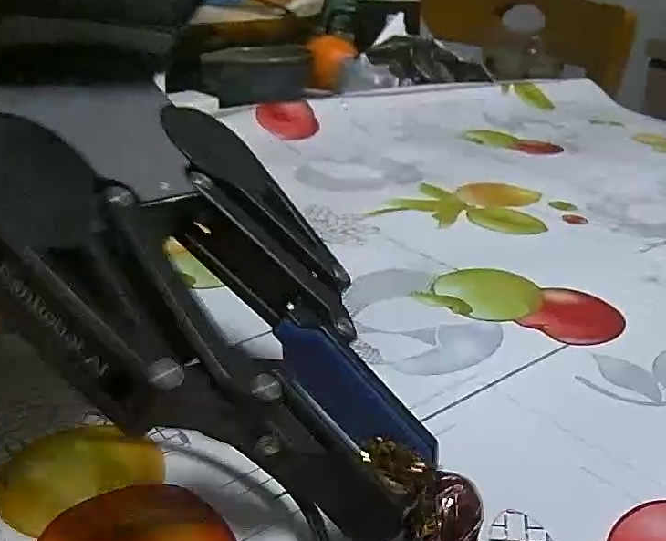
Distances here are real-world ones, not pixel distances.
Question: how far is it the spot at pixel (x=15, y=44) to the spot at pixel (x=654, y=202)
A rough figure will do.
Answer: About 44 centimeters

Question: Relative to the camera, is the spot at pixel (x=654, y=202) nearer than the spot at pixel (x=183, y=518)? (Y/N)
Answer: N

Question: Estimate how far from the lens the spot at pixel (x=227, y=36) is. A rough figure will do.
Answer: About 79 centimeters

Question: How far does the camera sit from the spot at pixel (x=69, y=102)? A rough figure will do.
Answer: About 19 centimeters

